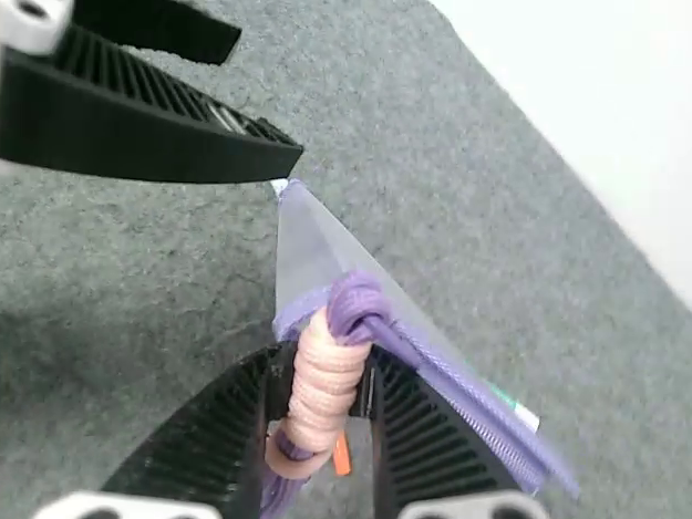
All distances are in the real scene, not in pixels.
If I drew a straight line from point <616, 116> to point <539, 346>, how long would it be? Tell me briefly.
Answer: Roughly 23.1 cm.
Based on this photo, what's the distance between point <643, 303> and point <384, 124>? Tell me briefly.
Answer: 29.2 cm or so.
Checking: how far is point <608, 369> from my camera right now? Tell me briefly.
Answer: Close to 41.3 cm.
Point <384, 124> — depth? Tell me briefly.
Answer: 45.0 cm.
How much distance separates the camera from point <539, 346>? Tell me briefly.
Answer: It's 40.0 cm away.
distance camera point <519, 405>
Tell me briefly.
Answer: That's 36.9 cm.
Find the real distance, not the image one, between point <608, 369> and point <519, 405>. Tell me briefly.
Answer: It's about 10.1 cm.
